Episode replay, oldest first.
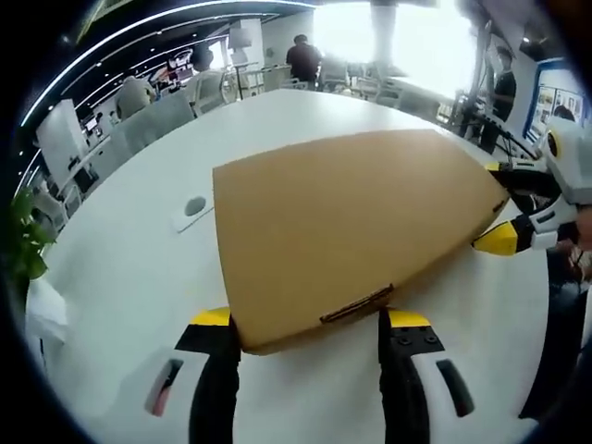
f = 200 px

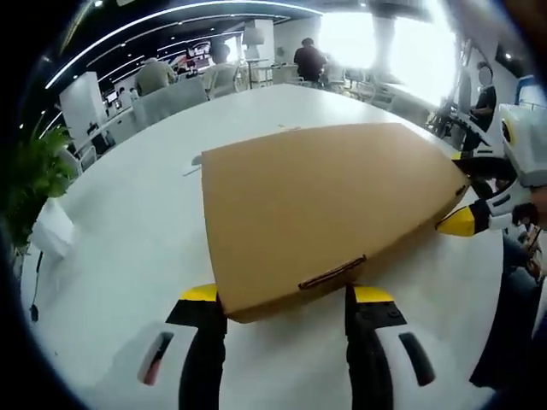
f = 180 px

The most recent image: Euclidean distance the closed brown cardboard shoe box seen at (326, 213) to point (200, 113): 27.8 in
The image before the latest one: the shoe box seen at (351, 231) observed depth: 4.6 in
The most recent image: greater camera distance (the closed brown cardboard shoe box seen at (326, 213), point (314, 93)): point (314, 93)
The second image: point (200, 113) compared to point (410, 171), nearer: point (410, 171)
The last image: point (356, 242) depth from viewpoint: 4.3 in
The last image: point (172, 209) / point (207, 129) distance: 12.2 in
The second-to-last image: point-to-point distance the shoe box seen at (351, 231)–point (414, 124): 23.0 in
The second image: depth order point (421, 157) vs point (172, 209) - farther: point (172, 209)
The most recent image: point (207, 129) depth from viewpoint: 17.9 in
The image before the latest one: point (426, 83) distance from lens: 58.9 in
